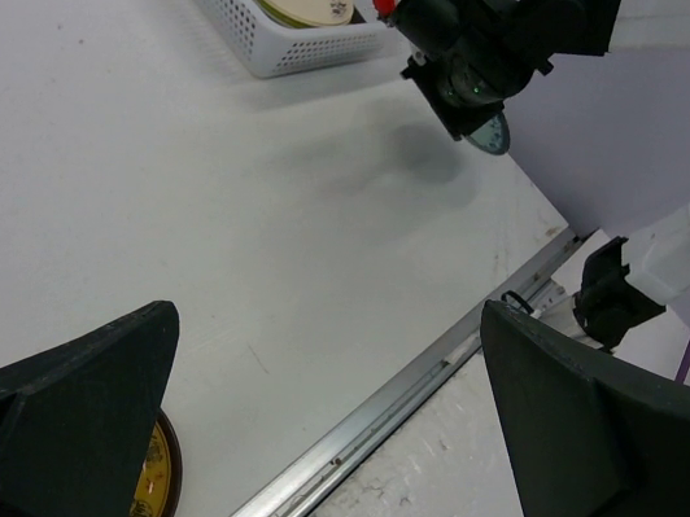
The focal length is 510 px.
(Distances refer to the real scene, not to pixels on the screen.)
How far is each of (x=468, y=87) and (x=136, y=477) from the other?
387 mm

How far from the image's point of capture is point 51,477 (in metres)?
0.087

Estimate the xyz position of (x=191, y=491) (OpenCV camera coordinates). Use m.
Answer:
(-0.114, 0.173, 0.374)

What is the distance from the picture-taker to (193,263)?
1.531 ft

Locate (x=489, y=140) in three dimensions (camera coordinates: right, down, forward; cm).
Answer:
(17.4, -14.2, 60.8)

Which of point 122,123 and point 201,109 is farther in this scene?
point 201,109

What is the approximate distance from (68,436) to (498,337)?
101 millimetres

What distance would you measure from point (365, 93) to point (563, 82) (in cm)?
31.1

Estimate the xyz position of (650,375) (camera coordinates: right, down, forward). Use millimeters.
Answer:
(53, 20, 86)

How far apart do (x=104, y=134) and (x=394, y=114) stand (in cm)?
39.3

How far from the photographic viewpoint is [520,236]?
2.351ft

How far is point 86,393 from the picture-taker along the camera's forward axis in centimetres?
9.9

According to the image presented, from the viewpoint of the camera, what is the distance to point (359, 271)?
55.0cm

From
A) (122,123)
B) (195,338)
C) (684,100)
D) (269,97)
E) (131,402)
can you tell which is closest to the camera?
(131,402)

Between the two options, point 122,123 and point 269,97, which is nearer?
point 122,123

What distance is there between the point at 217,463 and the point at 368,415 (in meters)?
0.145

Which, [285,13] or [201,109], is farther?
[285,13]

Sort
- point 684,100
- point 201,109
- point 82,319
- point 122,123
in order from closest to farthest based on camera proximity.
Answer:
point 82,319, point 122,123, point 201,109, point 684,100

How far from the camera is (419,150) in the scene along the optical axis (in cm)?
70.9

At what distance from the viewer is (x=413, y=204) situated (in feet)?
2.118

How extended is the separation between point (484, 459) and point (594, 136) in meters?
0.528

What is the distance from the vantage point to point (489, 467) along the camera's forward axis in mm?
493

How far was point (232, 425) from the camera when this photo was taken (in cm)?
41.1
